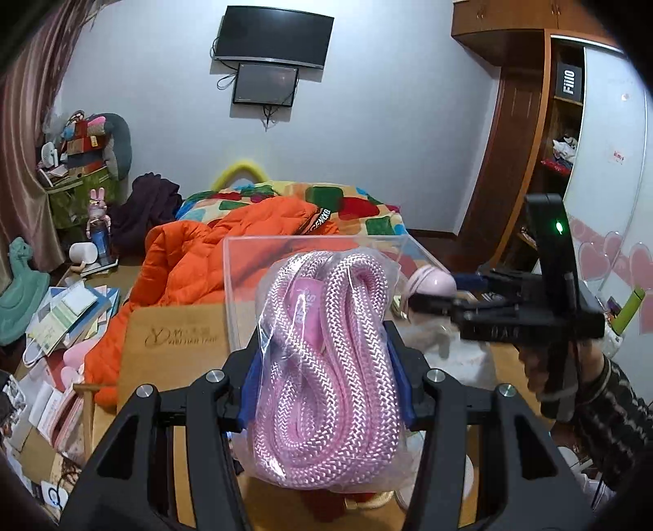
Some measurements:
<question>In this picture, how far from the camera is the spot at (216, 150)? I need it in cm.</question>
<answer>I'd say 147.5 cm.</answer>
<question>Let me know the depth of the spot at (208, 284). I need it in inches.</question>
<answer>12.5 in.</answer>
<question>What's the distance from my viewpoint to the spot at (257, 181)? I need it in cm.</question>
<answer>Around 168.1 cm.</answer>
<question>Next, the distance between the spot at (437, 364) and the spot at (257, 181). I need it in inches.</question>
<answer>Straight line: 68.2 in.</answer>
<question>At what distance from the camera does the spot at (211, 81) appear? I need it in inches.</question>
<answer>Depth: 46.8 in.</answer>
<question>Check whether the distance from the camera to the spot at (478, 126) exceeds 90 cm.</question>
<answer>Yes.</answer>
